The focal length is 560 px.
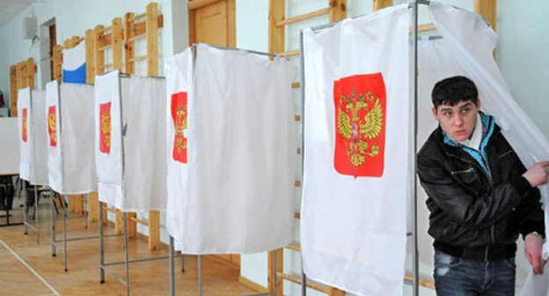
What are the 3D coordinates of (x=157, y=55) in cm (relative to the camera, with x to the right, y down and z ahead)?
(-107, -84, 507)

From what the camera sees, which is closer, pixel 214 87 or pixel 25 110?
pixel 214 87

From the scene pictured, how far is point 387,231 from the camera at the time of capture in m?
1.82

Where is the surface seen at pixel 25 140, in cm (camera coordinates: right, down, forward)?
(-248, -7, 557)

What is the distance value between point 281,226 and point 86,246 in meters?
3.23

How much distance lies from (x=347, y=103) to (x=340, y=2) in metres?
1.16

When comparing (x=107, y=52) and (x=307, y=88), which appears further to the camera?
(x=107, y=52)

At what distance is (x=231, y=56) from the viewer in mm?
2639

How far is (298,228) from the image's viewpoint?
3.39 metres

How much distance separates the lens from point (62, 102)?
455 cm

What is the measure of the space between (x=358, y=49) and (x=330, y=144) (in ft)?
1.21

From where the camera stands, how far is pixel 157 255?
4.95 meters

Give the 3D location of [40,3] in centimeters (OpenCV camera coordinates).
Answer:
(-376, -232, 898)

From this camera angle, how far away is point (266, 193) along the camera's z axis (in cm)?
274

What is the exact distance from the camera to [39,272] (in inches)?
174

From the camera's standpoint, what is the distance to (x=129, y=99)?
146 inches

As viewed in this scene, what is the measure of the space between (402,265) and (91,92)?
3.66 metres

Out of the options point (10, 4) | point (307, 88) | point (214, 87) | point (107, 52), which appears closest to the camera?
point (307, 88)

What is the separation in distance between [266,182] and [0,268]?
2977 millimetres

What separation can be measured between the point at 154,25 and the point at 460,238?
13.3 ft

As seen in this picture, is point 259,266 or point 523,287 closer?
point 523,287

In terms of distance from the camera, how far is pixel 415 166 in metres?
1.72

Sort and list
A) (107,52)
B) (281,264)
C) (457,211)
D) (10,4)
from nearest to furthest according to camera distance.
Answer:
(457,211)
(281,264)
(107,52)
(10,4)
